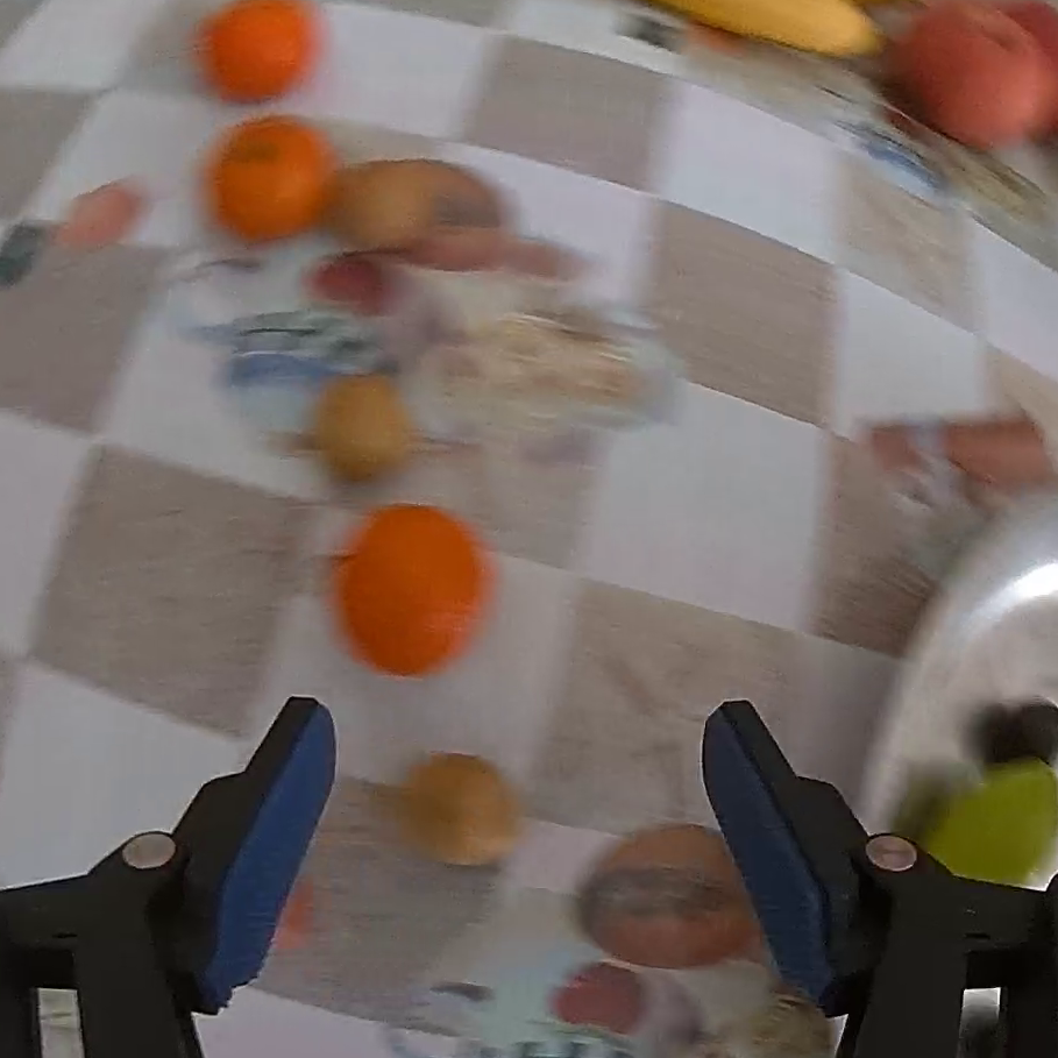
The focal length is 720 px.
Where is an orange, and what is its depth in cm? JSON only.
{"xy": [412, 575], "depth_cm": 14.0}
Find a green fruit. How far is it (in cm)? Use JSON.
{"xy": [994, 832], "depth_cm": 14.0}
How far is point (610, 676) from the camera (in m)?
0.173
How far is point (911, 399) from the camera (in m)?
0.205
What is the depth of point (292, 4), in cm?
17.6
